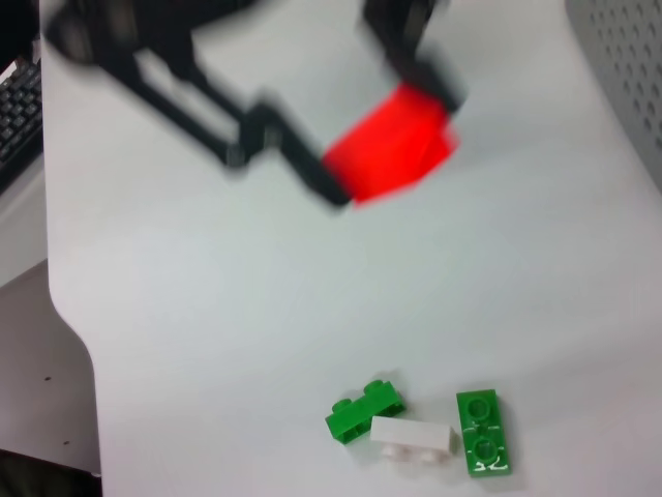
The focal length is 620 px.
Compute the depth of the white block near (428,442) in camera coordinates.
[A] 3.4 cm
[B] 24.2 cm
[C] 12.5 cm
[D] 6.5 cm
[B]
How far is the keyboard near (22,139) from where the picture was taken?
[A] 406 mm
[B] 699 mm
[B]
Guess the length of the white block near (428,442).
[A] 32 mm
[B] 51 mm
[A]
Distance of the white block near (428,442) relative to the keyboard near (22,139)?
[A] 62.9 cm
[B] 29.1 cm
[A]
